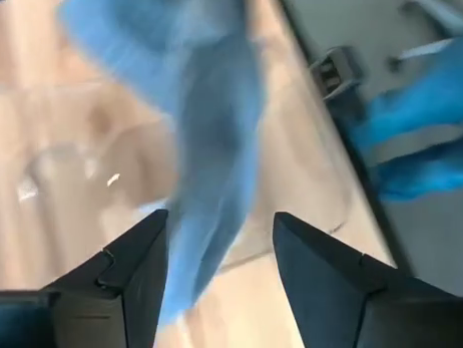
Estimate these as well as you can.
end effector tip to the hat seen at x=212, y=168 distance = 54 millimeters
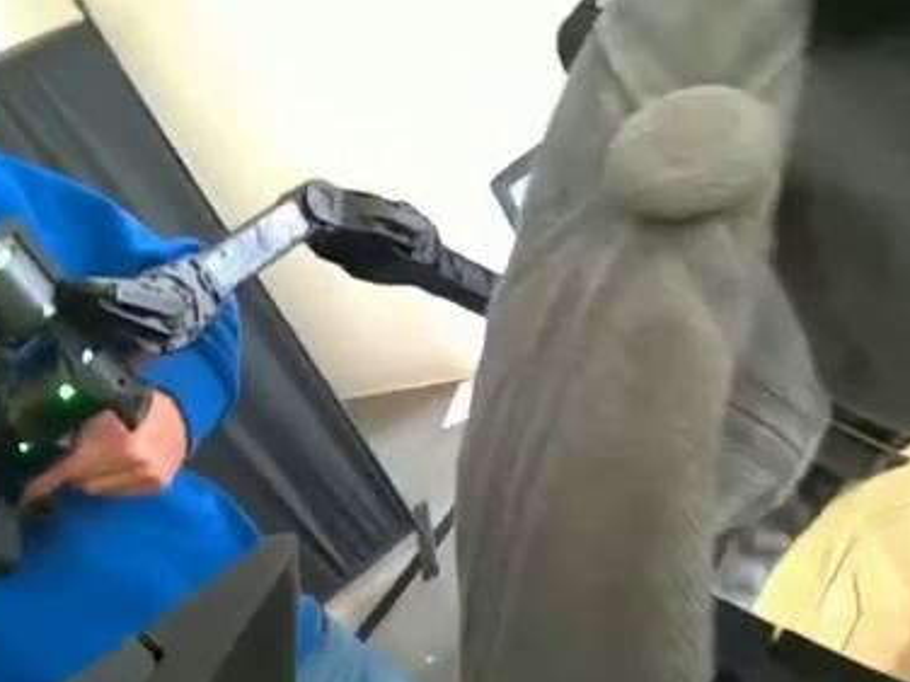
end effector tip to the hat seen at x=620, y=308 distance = 44 millimeters
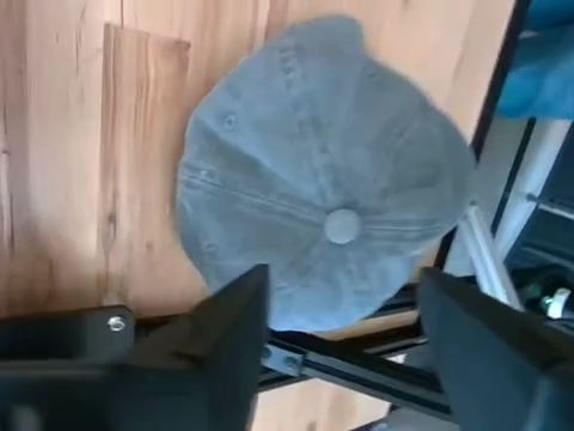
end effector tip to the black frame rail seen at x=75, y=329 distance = 195 millimeters
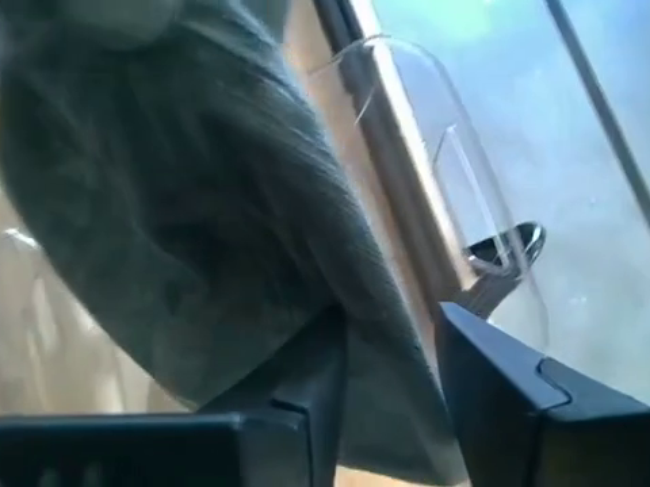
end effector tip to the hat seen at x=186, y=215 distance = 59 millimeters
